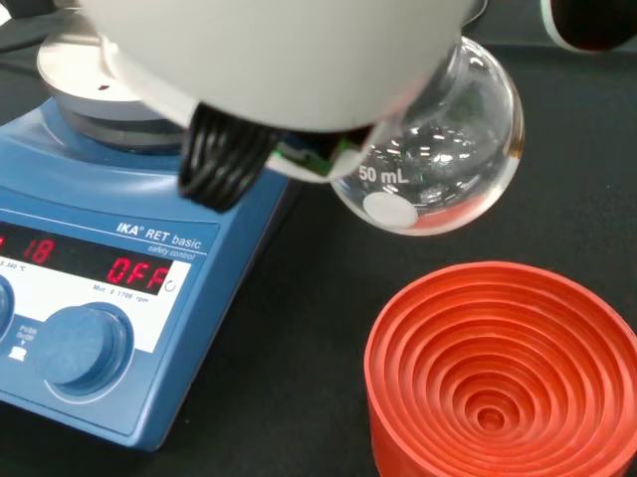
Comparing the point at x=397, y=455 with the point at x=373, y=461, the nearer to the camera is the point at x=397, y=455.
Along the camera's viewing axis, the point at x=176, y=192 is 27.1 cm out.
In this image, the depth of the point at x=424, y=454 is roughly 19.3 cm.
For the point at x=374, y=227 versus the point at x=88, y=327, the deeper object is the point at x=374, y=227.
